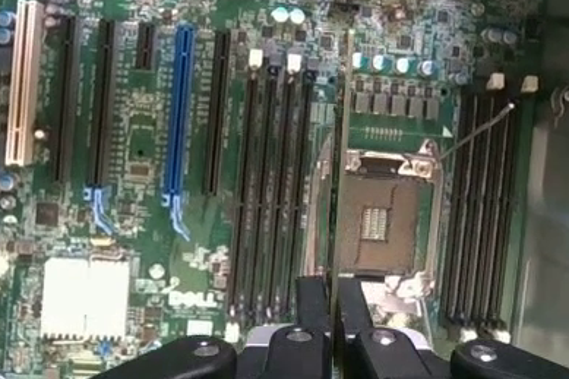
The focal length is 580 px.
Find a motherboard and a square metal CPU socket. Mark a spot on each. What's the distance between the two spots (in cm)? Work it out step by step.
Motherboard: pixel (196, 130), depth: about 31.7 cm
Square metal CPU socket: pixel (378, 211), depth: about 33.1 cm
Difference across the image: about 11.2 cm
Depth difference = 33.1 - 31.7 = 1.4 cm
Total distance = sqrt(difference across the image^2 + depth difference^2) = sqrt(11.2^2 + 1.4^2) = 11.3 cm
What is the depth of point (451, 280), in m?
0.34
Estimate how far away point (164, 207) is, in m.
0.30
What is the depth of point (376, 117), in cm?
33.0
